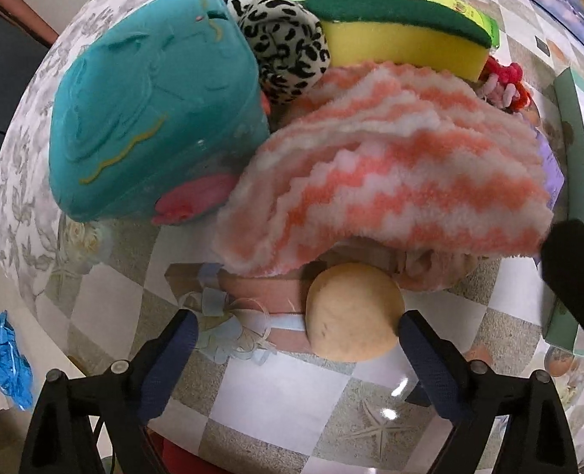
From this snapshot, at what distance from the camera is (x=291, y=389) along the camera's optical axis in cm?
13.5

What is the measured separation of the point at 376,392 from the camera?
129 mm

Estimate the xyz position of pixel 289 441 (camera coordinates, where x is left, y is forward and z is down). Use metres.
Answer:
(0.002, 0.133, 0.133)

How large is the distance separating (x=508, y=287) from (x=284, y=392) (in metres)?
0.15

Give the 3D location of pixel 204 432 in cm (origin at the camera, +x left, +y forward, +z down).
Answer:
(6.3, 13.9, 13.8)

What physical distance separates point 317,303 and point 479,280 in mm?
99

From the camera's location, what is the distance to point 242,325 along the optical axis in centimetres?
14.1

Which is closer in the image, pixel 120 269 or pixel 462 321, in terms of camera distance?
pixel 462 321

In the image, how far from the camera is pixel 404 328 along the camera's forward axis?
0.11 meters

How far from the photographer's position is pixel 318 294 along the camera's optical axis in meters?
0.12

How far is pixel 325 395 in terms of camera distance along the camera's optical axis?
0.435 ft

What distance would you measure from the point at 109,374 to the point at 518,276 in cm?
21.5

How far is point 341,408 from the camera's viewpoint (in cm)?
13.1

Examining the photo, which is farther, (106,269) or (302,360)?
(106,269)

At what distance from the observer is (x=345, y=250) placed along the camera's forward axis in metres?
0.13

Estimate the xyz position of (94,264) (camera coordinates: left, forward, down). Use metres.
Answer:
(0.151, 0.159, 0.020)

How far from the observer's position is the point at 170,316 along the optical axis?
0.15 m

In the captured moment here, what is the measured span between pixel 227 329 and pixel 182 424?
0.09 meters

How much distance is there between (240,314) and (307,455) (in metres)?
0.11

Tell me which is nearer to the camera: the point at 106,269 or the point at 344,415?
the point at 344,415

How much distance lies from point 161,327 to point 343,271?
0.12 meters
